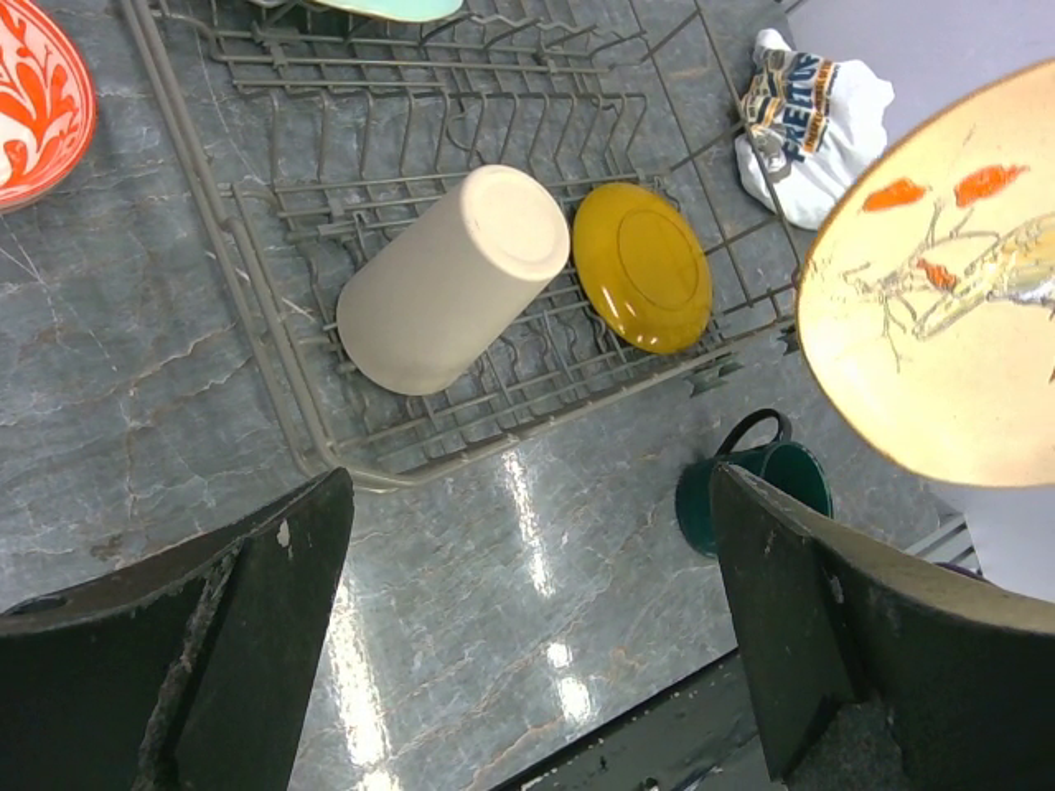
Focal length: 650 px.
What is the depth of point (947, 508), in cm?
80.2
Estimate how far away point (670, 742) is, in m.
0.46
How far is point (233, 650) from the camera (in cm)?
9.1
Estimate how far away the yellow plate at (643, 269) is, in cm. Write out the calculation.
Physical size ≈ 14.8 cm
Edge pixels: (601, 186), (683, 350)
Size in the image = √((683 − 601)² + (350 − 186)²) = 183 px
Depth = focal length × physical size ÷ size in the image = 650 × 14.8 ÷ 183 = 52.6 cm
